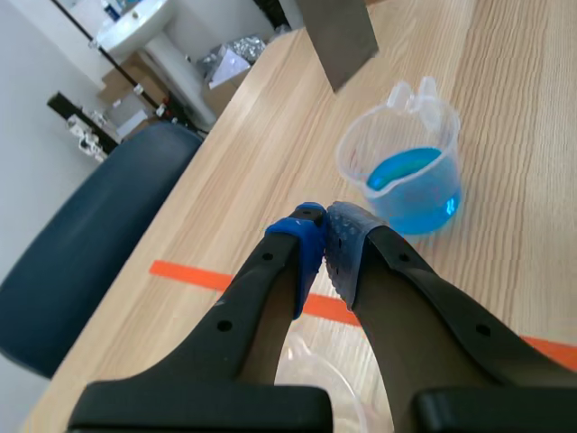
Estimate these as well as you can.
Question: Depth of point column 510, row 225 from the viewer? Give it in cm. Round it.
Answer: 27 cm or so.

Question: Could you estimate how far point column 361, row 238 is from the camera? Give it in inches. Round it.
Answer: About 4 in.

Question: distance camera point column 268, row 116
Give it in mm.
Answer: I'd say 556 mm.

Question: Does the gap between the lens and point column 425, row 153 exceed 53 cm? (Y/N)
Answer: N

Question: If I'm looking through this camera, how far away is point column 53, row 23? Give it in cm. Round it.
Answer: I'd estimate 197 cm.

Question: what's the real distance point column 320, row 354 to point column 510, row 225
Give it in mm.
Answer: Around 181 mm.

